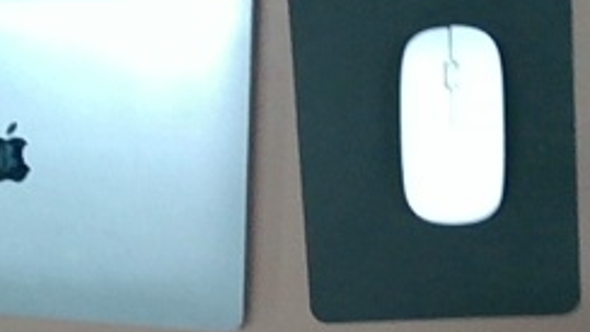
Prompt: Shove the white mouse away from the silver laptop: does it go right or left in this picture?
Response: Right

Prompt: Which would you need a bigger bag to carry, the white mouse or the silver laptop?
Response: The silver laptop

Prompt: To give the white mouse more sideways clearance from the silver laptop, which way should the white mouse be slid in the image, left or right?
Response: Right

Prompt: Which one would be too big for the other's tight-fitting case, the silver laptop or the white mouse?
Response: The silver laptop

